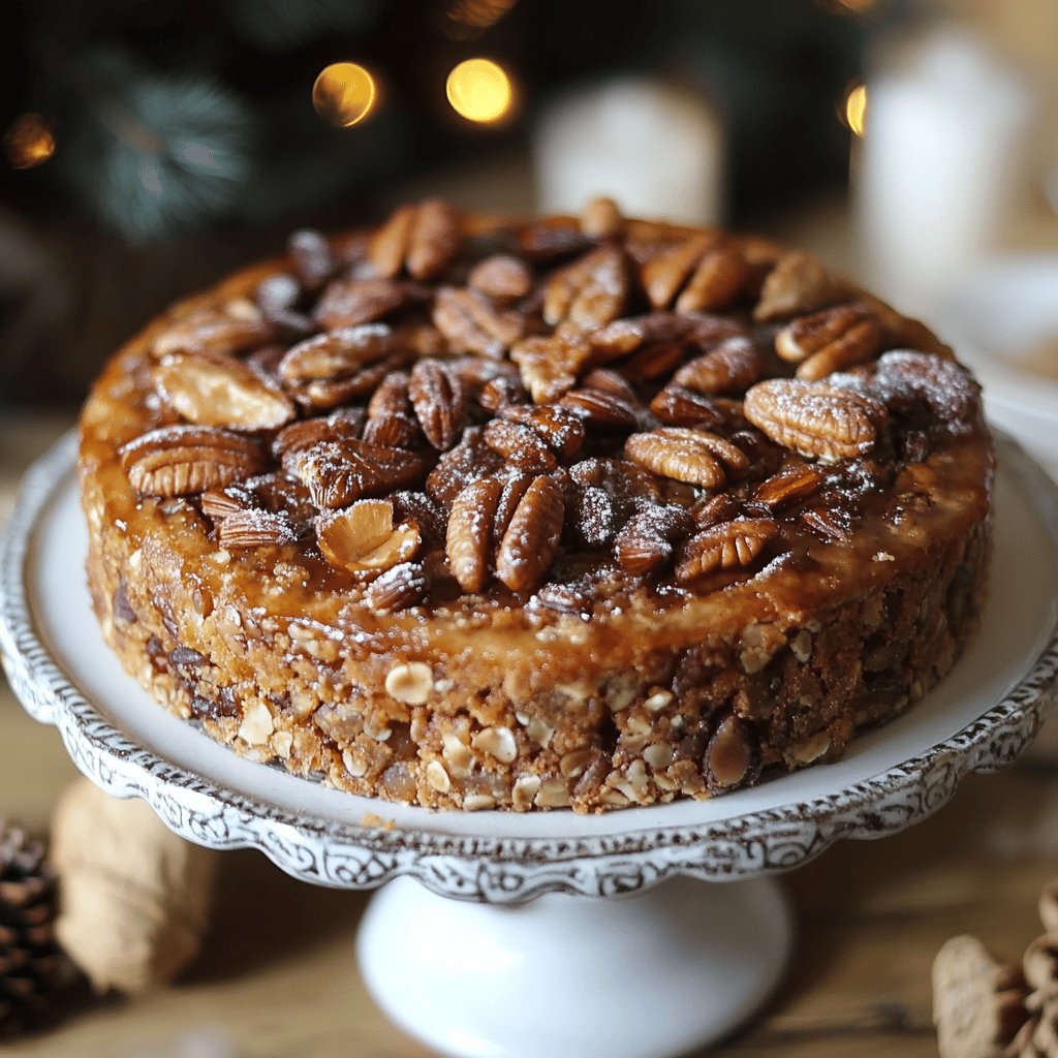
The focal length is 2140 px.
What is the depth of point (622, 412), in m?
0.460
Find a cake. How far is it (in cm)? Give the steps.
Location: (536, 510)
Opposite edges: (86, 510), (987, 510)
Span in pixels = 987 − 86 = 901 px
Actual span ≈ 18.7 cm
Distance = focal length × actual span / span in pixels = 2140 × 18.7 / 901 = 44.4 cm
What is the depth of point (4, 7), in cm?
65.0
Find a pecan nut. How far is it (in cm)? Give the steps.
Location: (189, 460)
Opposite edges: (122, 465), (263, 455)
Span in pixels = √((263 − 122)² + (465 − 455)²) = 141 px
Actual span ≈ 3.0 cm
Distance = focal length × actual span / span in pixels = 2140 × 3.0 / 141 = 45.5 cm
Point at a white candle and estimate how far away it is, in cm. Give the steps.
Location: (935, 167)
Opposite edges: (904, 309), (967, 36)
Span in pixels = √((967 − 904)² + (309 − 36)²) = 280 px
Actual span ≈ 10.7 cm
Distance = focal length × actual span / span in pixels = 2140 × 10.7 / 280 = 81.8 cm
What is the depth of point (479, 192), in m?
0.895
